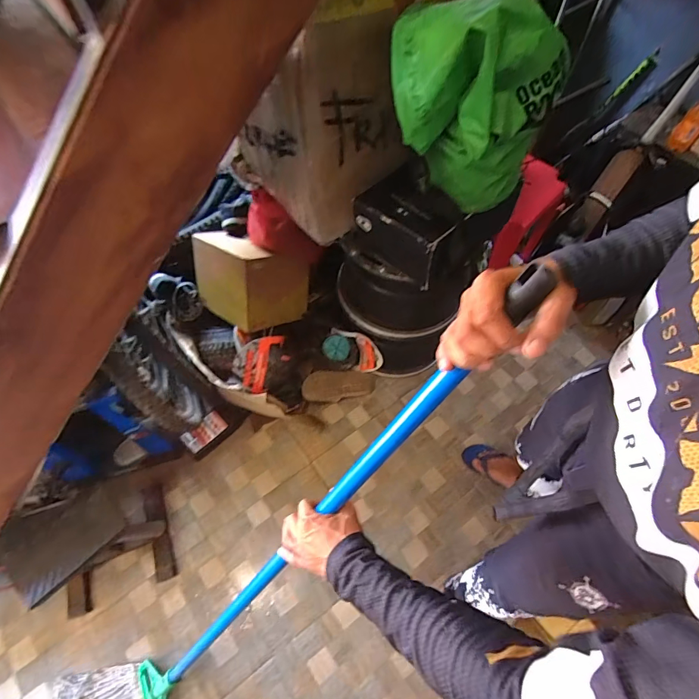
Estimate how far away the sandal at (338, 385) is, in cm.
146.7
